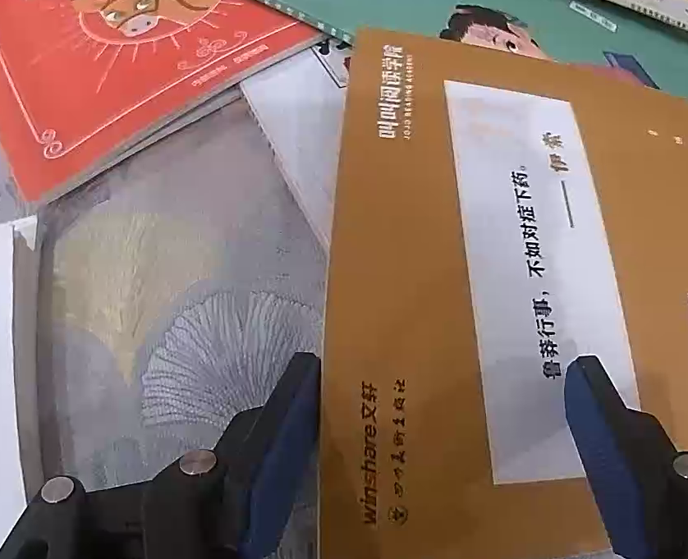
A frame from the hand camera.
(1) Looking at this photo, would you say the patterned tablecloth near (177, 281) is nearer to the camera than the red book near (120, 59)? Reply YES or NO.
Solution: YES
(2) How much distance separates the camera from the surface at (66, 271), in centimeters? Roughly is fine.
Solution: 13 centimeters
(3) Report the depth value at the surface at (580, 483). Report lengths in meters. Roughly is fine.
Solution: 0.10 meters
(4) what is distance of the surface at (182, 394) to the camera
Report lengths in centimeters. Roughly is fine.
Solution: 12 centimeters
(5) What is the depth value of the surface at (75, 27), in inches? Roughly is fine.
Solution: 7 inches
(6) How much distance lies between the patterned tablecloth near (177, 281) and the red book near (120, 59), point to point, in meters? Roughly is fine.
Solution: 0.09 meters
